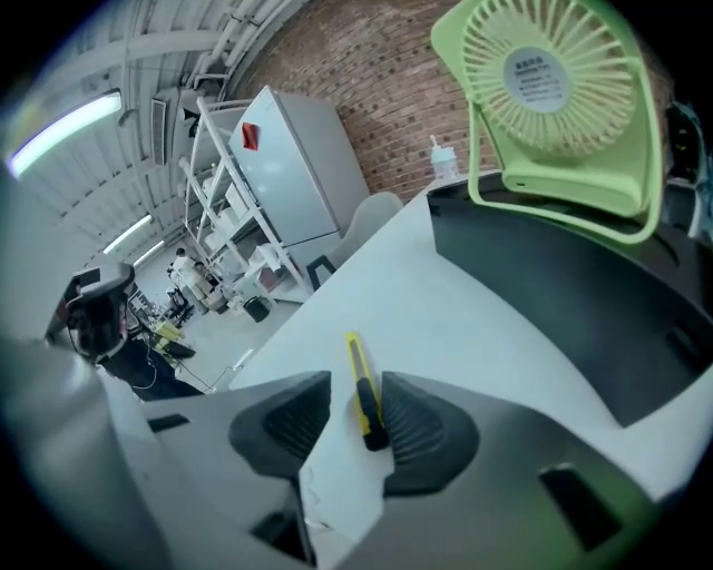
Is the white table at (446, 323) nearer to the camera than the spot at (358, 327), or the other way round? The white table at (446, 323) is nearer the lens.
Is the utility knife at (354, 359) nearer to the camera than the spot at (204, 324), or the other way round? The utility knife at (354, 359) is nearer the lens.
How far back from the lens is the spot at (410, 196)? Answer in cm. Somewhere near 111.0 cm.
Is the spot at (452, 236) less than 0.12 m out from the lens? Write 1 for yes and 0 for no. 0
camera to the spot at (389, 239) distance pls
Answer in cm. Approximately 32.5 cm.
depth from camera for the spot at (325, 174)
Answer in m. Approximately 0.793 m.
